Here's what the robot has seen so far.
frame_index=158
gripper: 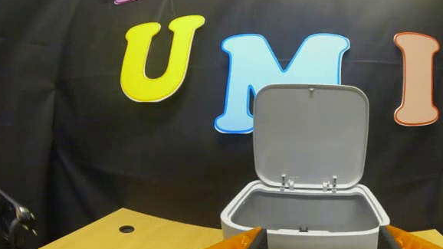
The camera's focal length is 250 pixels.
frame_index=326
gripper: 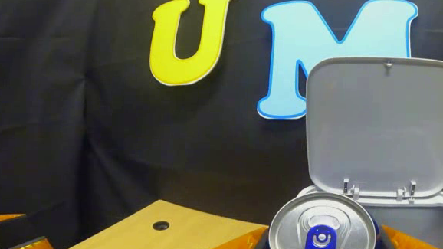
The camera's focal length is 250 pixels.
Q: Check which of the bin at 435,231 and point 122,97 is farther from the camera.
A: point 122,97
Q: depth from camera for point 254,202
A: ~24.2 in
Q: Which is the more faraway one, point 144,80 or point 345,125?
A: point 144,80
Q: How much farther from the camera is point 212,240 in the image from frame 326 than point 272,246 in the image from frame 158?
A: 14.4 in
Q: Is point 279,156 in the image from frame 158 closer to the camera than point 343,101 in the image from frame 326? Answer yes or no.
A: no
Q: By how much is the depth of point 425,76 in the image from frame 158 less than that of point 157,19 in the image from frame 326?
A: 8.6 in
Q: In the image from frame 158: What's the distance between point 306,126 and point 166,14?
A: ~25.8 in
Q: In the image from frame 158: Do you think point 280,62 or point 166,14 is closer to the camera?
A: point 280,62
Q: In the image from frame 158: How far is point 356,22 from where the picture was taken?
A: ~21.1 in
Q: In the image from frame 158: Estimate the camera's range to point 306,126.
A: ~14.8 in
